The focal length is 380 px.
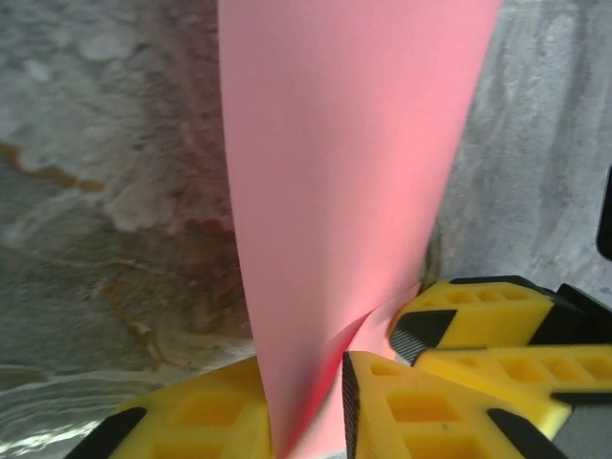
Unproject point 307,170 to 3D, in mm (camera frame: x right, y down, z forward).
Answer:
(-1, -13, 82)

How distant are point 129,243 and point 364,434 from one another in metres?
0.051

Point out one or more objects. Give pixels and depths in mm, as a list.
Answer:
- paper [344,173]: 91 mm

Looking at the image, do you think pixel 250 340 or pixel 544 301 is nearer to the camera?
pixel 250 340

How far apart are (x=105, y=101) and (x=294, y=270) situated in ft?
0.172

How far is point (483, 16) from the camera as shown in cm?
10.3

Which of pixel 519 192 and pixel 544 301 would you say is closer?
pixel 544 301

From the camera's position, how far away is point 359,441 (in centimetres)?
6.4

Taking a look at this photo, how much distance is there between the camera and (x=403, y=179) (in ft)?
0.362

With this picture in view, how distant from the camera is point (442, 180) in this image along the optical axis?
0.128m

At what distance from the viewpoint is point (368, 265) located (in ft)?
0.381

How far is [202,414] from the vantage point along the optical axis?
0.224ft

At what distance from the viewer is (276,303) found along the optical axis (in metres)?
0.088

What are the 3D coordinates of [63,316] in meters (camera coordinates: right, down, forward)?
(-0.043, 0.015, 0.064)

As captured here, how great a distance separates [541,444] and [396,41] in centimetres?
8.2

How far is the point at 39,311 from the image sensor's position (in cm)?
6.1

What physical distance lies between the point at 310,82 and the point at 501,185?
0.123m

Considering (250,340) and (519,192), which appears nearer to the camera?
(250,340)
